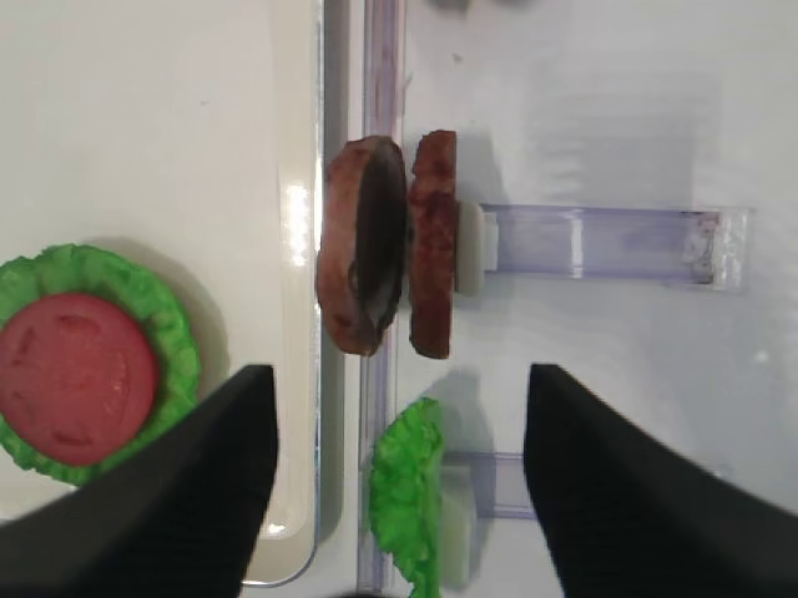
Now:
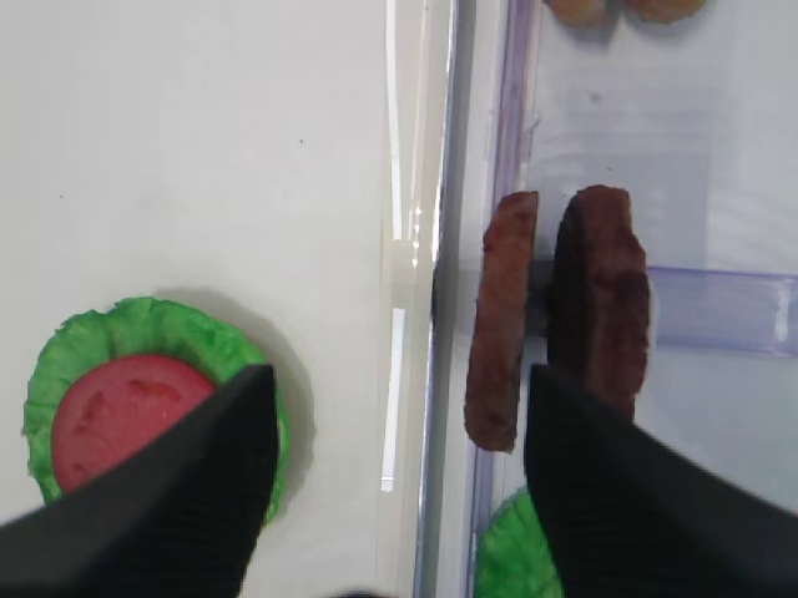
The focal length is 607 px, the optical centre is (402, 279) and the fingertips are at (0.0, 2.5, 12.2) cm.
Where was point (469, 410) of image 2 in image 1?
[323, 315]
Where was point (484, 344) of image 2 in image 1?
[325, 256]
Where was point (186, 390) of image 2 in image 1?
[106, 324]
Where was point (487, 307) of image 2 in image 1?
[328, 226]
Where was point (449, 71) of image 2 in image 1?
[320, 36]
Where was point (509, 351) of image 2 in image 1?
[344, 261]
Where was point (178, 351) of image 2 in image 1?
[99, 290]
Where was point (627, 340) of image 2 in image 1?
[435, 247]
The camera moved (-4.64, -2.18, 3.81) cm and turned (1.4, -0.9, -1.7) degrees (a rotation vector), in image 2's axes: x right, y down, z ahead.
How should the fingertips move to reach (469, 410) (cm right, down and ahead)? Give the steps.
In image 1: (323, 315)
Lens distortion: small
Corrected for the turn = (323, 315) rotated by (-1.4, 0.9, 1.7) degrees = (331, 328)
Parallax in x = 331 − 469 = -138 px
Pixels from centre = 331 − 402 = -71 px
Depth = (focal length × move right − pixels from centre × move ahead) / parallax = (607 × (-4.64) − (-71) × 3.81) / (-138) = (-2816.48 − (-270.51)) / (-138) = -2545.97 / (-138) = 18.4 cm
Right of the camera = (x − centre x) × depth / focal length = (469 − 402) × 18.4 / 607 = 2.0 cm
Down from the camera = (y − centre y) × depth / focal length = (410 − 279) × 18.4 / 607 = 4.0 cm
Offset = (right, down, depth) − fingertips = (2.0, 4.0, 18.4) − (0.0, 2.5, 12.2) = (2.0, 1.5, 6.2) cm
Between the fingers? no
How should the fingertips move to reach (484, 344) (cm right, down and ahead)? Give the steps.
In image 1: (325, 256)
Lens distortion: small
Corrected for the turn = (325, 256) rotated by (-1.4, 0.9, 1.7) degrees = (335, 269)
Parallax in x = 335 − 484 = -149 px
Pixels from centre = 335 − 402 = -67 px
Depth = (focal length × move right − pixels from centre × move ahead) / parallax = (607 × (-4.64) − (-67) × 3.81) / (-149) = (-2816.48 − (-255.27)) / (-149) = -2561.21 / (-149) = 17.2 cm
Right of the camera = (x − centre x) × depth / focal length = (484 − 402) × 17.2 / 607 = 2.3 cm
Down from the camera = (y − centre y) × depth / focal length = (344 − 279) × 17.2 / 607 = 1.8 cm
Offset = (right, down, depth) − fingertips = (2.3, 1.8, 17.2) − (0.0, 2.5, 12.2) = (2.3, -0.7, 5.0) cm
Between the fingers? no
